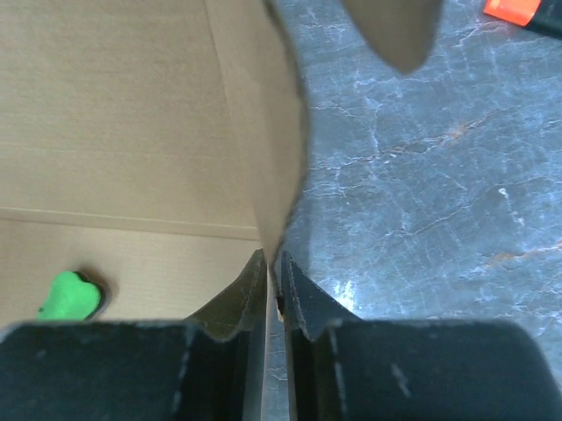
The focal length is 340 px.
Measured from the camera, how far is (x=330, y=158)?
267mm

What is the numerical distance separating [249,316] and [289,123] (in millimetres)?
209

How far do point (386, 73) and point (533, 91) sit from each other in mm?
112

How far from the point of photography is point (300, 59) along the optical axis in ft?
0.910

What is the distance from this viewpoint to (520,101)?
0.261 metres

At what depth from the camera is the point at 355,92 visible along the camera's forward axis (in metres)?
0.271

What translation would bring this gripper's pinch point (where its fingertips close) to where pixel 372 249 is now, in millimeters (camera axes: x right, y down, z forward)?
(72, 8, 108)

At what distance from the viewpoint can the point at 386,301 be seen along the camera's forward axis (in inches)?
9.93

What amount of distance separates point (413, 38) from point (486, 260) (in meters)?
0.183

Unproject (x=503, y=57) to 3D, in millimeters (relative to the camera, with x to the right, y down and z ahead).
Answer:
(176, -121, 266)

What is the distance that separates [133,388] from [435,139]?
0.910 ft

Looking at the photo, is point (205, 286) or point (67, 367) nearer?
point (67, 367)

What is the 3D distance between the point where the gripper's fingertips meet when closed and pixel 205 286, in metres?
0.122

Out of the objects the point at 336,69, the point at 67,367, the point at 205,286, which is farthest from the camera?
the point at 336,69

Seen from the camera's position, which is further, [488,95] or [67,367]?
[488,95]

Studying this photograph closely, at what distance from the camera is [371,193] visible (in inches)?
10.30

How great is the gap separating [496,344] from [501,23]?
32.6cm

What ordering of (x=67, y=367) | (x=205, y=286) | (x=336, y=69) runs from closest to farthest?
(x=67, y=367) → (x=205, y=286) → (x=336, y=69)

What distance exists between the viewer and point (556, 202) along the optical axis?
0.251 m

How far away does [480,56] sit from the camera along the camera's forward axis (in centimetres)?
26.7

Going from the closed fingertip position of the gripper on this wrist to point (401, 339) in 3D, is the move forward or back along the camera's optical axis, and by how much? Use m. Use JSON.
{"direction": "back", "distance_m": 0.116}

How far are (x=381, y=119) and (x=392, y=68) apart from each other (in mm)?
43

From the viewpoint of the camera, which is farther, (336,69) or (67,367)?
(336,69)

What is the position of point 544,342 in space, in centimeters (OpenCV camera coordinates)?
(2.5, 1.3, 3.3)

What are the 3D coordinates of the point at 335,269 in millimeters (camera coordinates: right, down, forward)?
(42, 44, 257)

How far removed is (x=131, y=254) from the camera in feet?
0.861

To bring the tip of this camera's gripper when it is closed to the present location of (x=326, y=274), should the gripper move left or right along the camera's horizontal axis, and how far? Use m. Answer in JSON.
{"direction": "right", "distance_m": 0.037}
